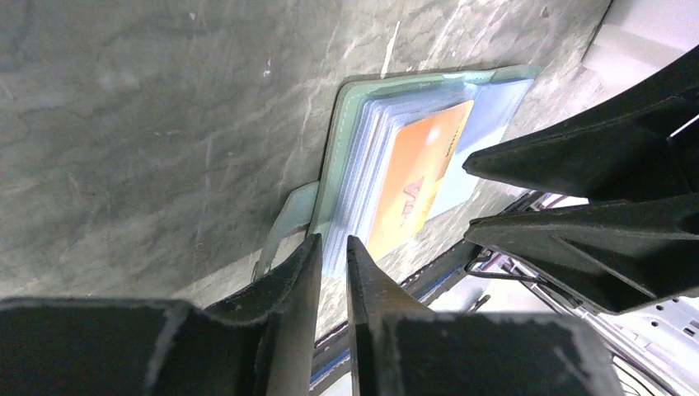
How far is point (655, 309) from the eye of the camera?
375 millimetres

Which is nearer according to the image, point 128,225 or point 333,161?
point 128,225

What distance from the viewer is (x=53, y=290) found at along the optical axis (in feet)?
0.304

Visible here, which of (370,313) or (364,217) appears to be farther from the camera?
(364,217)

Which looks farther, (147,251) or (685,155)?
(685,155)

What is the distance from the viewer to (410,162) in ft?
0.488

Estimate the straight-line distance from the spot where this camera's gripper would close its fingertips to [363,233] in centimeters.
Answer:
1.5

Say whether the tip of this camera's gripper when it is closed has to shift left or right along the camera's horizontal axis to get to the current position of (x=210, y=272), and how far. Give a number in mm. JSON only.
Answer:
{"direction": "left", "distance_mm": 45}

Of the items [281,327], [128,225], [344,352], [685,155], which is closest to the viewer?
[281,327]

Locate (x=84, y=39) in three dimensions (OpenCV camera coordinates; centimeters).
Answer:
(-4.9, -3.0, 6.6)

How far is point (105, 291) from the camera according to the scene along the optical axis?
4.09 inches

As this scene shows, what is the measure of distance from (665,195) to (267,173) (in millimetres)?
177

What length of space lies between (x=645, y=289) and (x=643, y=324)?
0.321 metres

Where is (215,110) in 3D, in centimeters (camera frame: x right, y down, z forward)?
(-3.5, -2.3, 9.3)

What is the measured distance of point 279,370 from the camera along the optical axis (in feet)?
0.209

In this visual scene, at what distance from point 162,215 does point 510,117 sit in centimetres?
20.7

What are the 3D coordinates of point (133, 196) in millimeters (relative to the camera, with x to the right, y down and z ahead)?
(-56, -1, 92)

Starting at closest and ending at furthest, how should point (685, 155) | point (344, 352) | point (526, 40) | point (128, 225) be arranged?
point (128, 225) → point (685, 155) → point (526, 40) → point (344, 352)

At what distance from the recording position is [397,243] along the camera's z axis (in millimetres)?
196

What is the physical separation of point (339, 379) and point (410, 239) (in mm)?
186

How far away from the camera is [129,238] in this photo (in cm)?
9.9

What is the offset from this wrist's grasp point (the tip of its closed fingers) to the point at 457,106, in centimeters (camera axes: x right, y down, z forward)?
(5.2, -5.7, 0.0)

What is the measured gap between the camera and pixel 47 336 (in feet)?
0.105

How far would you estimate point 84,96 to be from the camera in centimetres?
7.1

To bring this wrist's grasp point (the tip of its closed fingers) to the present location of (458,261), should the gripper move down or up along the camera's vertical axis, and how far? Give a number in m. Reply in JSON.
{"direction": "down", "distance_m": 0.056}

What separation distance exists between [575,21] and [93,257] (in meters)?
0.283

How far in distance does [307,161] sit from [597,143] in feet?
0.455
